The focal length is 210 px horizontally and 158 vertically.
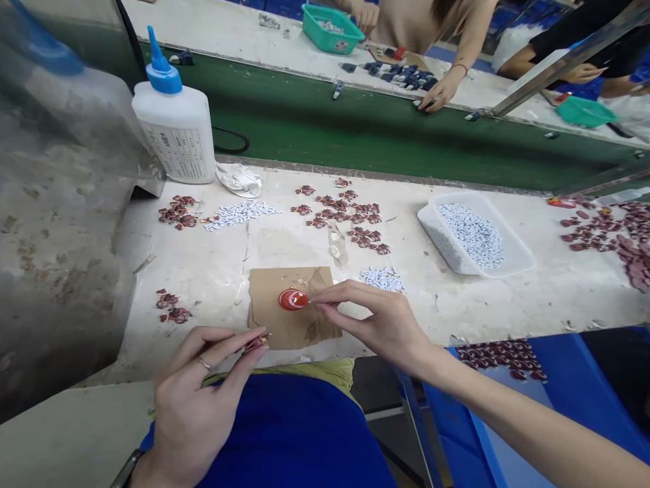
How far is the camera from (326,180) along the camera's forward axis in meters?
0.42

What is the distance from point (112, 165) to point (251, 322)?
0.893 feet

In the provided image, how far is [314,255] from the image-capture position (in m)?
0.35

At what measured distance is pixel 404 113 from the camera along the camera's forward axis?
663 millimetres

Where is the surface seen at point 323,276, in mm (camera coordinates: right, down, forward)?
(-6, 67, 335)

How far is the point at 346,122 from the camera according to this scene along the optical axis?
0.55m

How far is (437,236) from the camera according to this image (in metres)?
0.45

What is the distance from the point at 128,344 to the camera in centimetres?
20.0

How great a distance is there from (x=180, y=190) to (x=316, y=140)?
1.095 feet

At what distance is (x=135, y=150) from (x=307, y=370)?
535 millimetres

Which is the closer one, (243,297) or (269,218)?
(243,297)

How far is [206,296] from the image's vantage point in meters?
0.25

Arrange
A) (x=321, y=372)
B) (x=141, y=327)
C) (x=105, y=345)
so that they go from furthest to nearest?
(x=321, y=372) → (x=141, y=327) → (x=105, y=345)

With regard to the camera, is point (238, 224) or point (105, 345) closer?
point (105, 345)

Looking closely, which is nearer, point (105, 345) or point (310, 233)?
point (105, 345)

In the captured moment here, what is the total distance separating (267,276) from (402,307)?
175 mm

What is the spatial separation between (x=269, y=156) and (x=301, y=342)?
1.373 feet

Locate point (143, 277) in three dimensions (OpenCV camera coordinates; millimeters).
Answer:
(-237, 59, 230)

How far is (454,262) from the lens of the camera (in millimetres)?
443

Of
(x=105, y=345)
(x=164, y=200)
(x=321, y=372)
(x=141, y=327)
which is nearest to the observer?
(x=105, y=345)

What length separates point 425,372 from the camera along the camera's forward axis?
215 millimetres

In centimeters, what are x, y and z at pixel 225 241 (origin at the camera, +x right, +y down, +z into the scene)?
(-15.2, -0.5, 29.4)

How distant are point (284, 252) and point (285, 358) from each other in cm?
18.9
